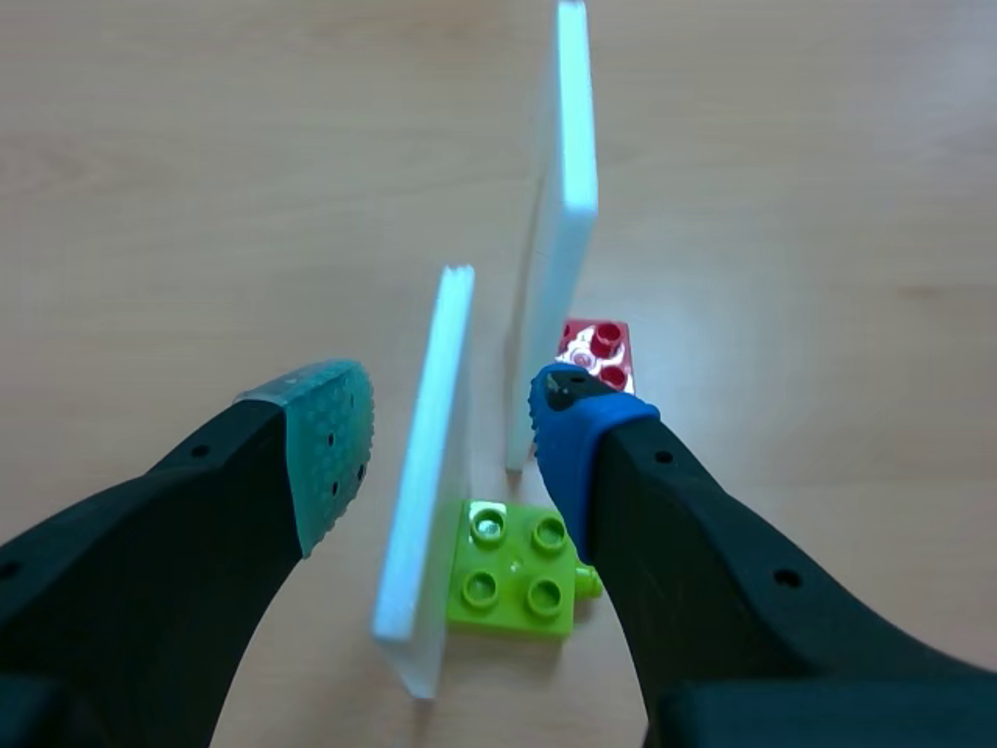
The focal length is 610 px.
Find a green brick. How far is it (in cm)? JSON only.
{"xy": [522, 572], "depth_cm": 15.8}
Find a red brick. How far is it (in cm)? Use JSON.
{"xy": [595, 351], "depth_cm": 19.3}
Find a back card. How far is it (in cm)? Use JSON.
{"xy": [561, 187], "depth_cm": 9.9}
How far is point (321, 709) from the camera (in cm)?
16.4
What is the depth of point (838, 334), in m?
0.232
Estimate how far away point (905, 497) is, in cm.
20.1
